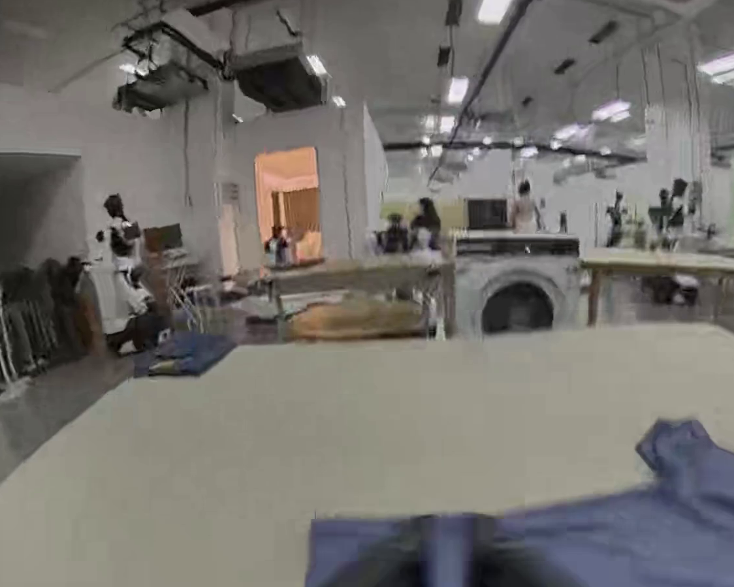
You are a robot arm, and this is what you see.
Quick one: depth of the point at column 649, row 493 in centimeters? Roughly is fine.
~32 centimeters
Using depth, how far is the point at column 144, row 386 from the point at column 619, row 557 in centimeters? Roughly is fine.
~105 centimeters
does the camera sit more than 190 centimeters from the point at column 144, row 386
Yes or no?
no
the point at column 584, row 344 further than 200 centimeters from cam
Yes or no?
no
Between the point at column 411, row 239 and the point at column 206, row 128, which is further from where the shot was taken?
the point at column 206, row 128
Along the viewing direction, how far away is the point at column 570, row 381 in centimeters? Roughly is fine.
~69 centimeters
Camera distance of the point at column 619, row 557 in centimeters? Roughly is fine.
~25 centimeters
